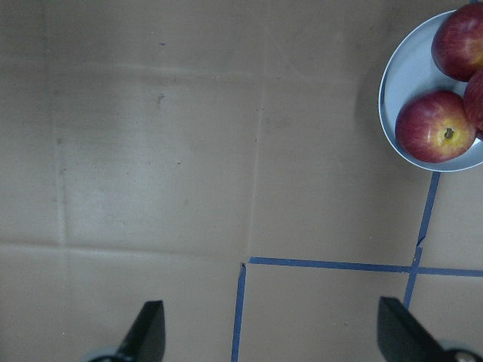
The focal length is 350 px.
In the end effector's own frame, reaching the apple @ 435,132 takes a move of 7.3 inches right, 3.5 inches up and 8.4 inches forward.
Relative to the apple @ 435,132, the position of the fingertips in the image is lower.
